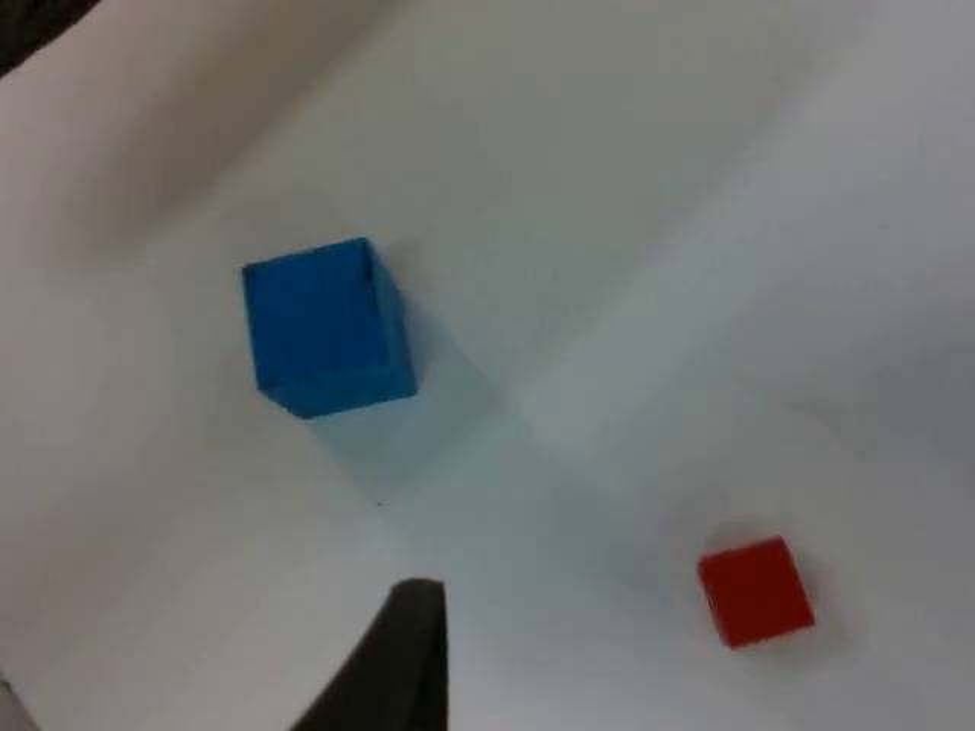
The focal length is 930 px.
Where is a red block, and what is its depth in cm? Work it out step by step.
Location: (754, 590)
Edges: (739, 545), (771, 639)
Size in the image = sqrt((771 - 739)**2 + (639 - 545)**2) = 99 px
Actual size ~ 3.1 cm
Depth = focal length * actual size / size in the image = 930 * 3.1 / 99 = 29.1 cm
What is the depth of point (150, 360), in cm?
39.1
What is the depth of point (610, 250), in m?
0.381
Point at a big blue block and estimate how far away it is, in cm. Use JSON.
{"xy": [325, 326], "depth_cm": 32.1}
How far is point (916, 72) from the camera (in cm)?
38.6
